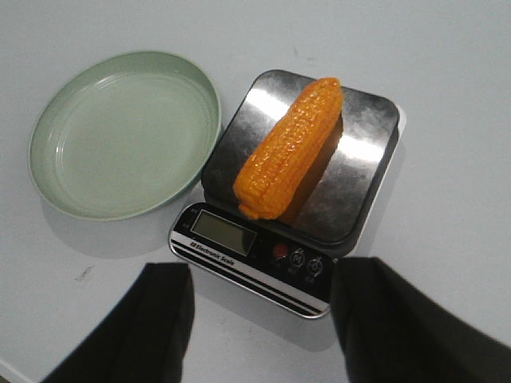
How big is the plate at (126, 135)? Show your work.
True size ≈ 19.3 cm
Edges: (33, 182), (215, 91)
Size in the image = √((215 - 33)² + (182 - 91)²) = 203 px
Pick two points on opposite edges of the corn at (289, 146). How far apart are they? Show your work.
True size ≈ 4.1 cm
Edges: (269, 134), (314, 161)
Size in the image = √((314 - 269)² + (161 - 134)²) = 52 px
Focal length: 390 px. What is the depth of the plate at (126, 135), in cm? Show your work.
Distance from the camera = focal length · true size / size in the image = 390 · 19.3 / 203 = 37.1 cm
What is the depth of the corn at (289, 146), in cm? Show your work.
Distance from the camera = focal length · true size / size in the image = 390 · 4.1 / 52 = 30.7 cm
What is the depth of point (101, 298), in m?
0.344
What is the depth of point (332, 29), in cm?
43.6
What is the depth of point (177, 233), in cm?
33.2
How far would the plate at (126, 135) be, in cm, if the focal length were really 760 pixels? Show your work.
Distance from the camera = focal length · true size / size in the image = 760 · 19.3 / 203 = 72.3 cm
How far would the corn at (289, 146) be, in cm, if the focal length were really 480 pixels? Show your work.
Distance from the camera = focal length · true size / size in the image = 480 · 4.1 / 52 = 37.8 cm
